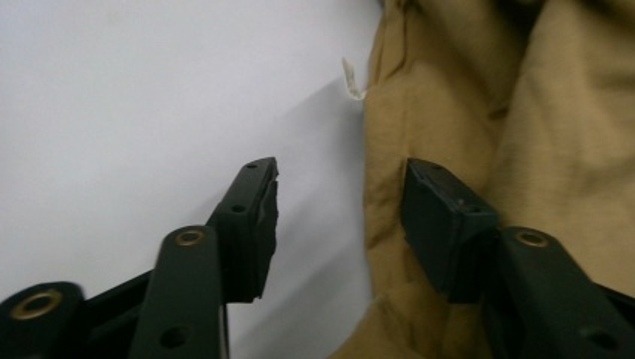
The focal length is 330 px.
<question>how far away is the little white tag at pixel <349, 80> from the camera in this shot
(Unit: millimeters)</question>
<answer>147 mm.</answer>
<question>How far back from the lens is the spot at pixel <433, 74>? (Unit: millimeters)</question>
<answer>138 mm.</answer>
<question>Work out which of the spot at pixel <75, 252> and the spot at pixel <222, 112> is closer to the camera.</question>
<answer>The spot at pixel <75, 252>.</answer>
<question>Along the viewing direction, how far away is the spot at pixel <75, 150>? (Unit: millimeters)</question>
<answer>129 mm.</answer>
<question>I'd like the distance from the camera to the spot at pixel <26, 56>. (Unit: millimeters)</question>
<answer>145 mm.</answer>
